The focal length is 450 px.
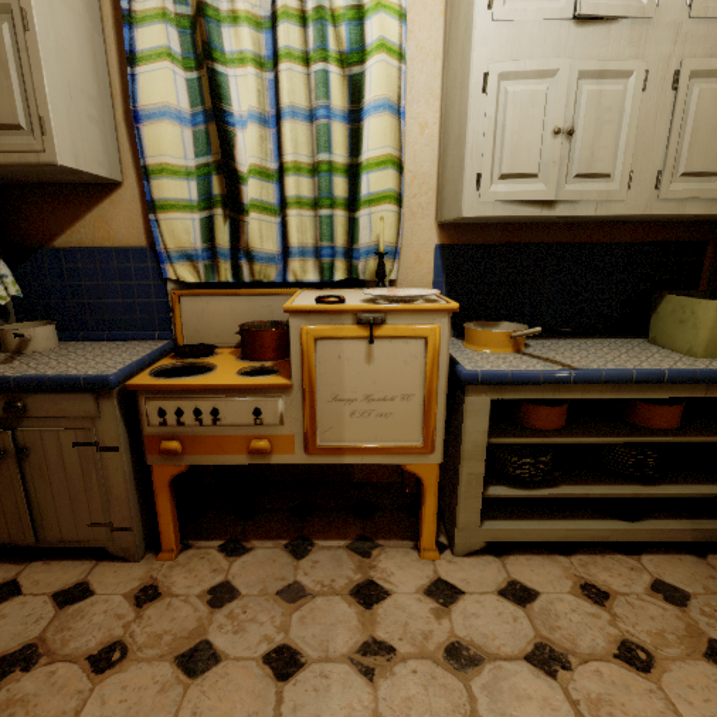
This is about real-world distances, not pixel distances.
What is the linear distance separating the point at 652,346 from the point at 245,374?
178 centimetres

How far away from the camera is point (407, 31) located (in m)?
1.98

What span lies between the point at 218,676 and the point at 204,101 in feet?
7.23

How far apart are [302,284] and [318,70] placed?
0.90m

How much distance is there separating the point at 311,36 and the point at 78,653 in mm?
2434

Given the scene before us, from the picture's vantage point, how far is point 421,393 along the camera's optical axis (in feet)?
5.56

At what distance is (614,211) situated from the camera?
1.73m

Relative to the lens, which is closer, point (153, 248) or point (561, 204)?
point (561, 204)

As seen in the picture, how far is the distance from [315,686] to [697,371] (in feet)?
5.52

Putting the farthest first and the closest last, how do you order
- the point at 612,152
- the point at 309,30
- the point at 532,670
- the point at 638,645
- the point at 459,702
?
1. the point at 309,30
2. the point at 612,152
3. the point at 638,645
4. the point at 532,670
5. the point at 459,702

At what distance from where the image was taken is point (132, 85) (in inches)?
75.3

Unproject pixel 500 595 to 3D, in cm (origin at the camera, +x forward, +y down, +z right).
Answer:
(168, 88, 53)

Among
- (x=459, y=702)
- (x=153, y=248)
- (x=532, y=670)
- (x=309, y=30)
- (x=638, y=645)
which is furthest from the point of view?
(x=153, y=248)

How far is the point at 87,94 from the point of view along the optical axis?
70.0 inches

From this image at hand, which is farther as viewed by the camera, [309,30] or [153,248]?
[153,248]

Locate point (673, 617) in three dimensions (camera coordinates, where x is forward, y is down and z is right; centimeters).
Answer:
(160, 91, 110)

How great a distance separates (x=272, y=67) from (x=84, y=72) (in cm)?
74

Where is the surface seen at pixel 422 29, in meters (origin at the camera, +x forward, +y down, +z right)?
(1.98, -1.39, 0.27)

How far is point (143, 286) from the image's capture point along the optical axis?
2.16 metres

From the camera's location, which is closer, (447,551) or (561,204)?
(561,204)

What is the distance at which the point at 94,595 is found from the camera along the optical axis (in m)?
1.64

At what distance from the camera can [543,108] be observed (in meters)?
1.60

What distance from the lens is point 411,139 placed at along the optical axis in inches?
81.9
